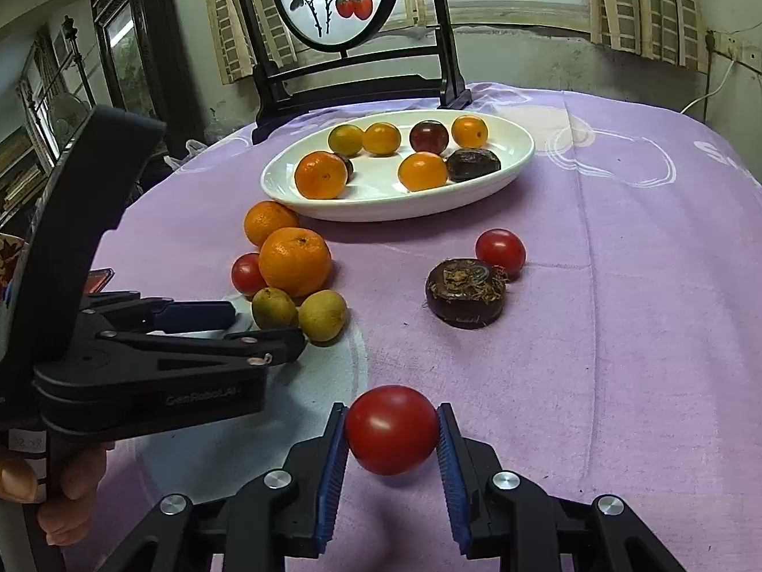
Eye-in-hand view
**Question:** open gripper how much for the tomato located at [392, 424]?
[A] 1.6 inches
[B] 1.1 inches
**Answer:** [B]

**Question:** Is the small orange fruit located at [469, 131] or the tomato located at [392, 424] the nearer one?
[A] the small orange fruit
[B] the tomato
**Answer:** [B]

